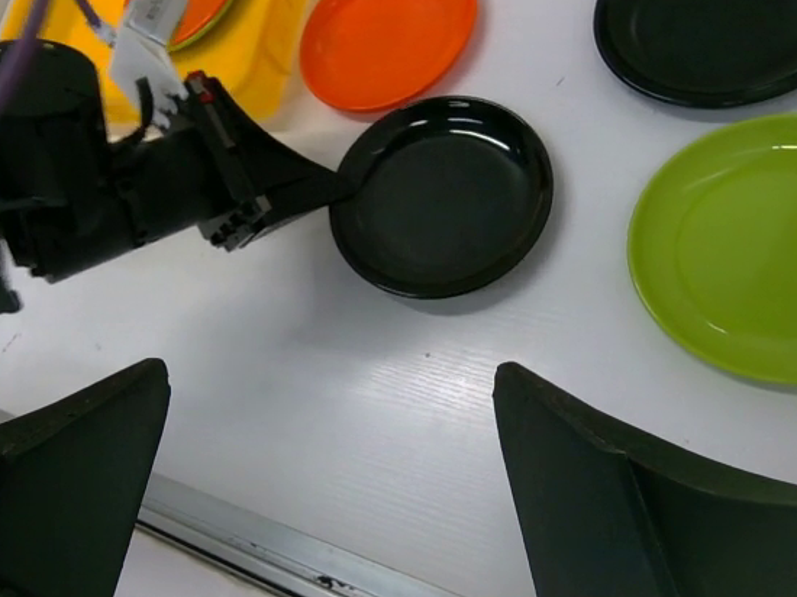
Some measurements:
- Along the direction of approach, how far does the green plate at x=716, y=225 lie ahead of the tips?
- 6.4 inches
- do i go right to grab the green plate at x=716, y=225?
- yep
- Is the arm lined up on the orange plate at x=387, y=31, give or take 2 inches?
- nope
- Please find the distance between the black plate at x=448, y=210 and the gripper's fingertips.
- 10.5 inches
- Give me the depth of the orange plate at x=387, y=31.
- 18.2 inches
